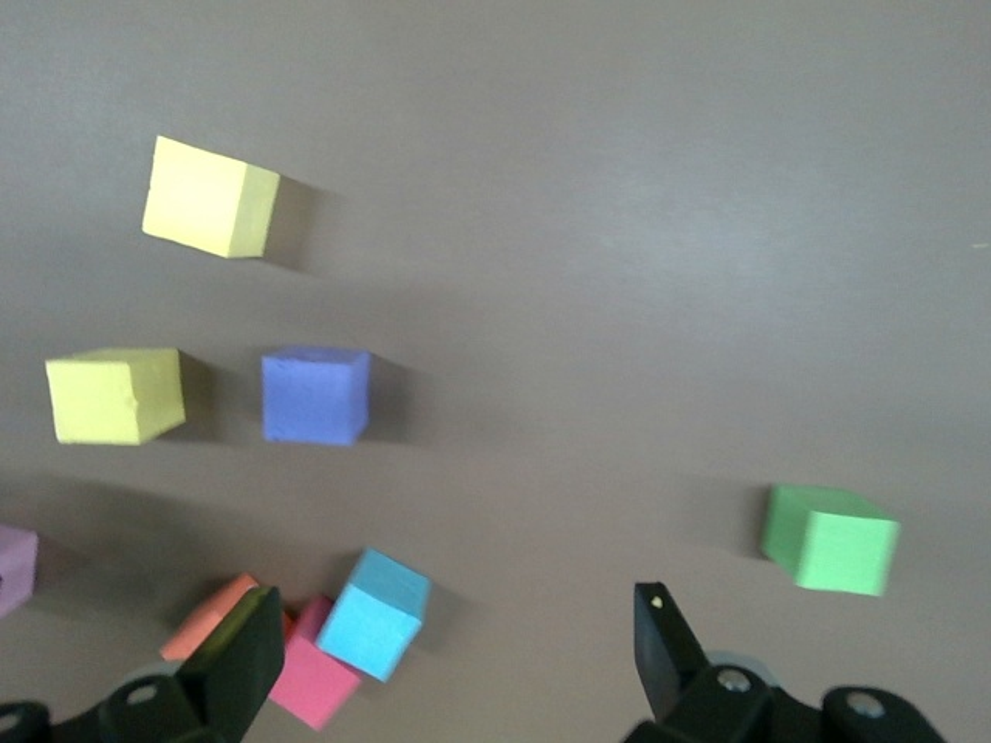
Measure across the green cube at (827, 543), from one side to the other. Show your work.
Physical span ~ 8.2 cm
Opposite edges: (818, 591), (839, 489)
Span in pixels = sqrt((839 - 818)**2 + (591 - 489)**2) = 104 px
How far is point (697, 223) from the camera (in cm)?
44.4
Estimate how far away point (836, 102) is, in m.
0.426
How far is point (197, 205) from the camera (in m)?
0.391
